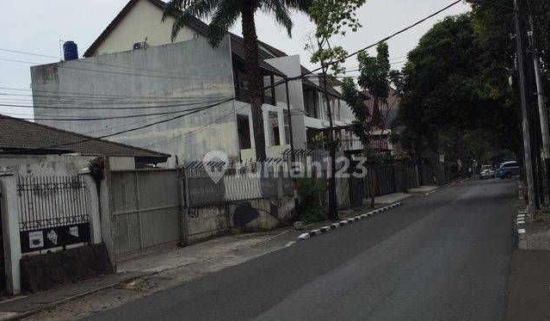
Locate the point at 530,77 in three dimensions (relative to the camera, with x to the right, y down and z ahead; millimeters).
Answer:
(9465, -3092, 20638)

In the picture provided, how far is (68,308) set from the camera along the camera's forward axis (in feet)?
30.3

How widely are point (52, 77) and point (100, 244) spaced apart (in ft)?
74.1

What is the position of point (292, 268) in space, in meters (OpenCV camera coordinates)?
(0.34, 2.12, 11.01)

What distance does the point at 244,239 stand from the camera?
18.1 metres

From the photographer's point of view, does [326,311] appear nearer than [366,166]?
Yes

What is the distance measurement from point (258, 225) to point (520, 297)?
1369cm

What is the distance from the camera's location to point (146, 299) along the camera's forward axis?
31.1 ft

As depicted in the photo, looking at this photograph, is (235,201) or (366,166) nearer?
(235,201)

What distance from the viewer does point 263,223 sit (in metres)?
20.5

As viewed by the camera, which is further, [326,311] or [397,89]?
[397,89]

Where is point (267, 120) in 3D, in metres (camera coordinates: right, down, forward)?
(-0.42, -2.21, 30.71)

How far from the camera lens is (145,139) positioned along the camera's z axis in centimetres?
3063

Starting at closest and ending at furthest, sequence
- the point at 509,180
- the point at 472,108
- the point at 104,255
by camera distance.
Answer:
the point at 104,255 → the point at 472,108 → the point at 509,180

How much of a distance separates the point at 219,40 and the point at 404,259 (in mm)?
16896

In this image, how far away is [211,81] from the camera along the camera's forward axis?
2913cm

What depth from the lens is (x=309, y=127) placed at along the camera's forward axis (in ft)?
123

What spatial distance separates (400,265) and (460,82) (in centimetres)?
1972

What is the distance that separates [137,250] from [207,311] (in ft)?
28.1

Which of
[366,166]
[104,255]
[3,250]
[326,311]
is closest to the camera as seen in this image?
[326,311]

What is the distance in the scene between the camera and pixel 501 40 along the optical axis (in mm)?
25107

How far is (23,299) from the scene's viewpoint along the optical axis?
9.90 m

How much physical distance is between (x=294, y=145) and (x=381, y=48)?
782 centimetres
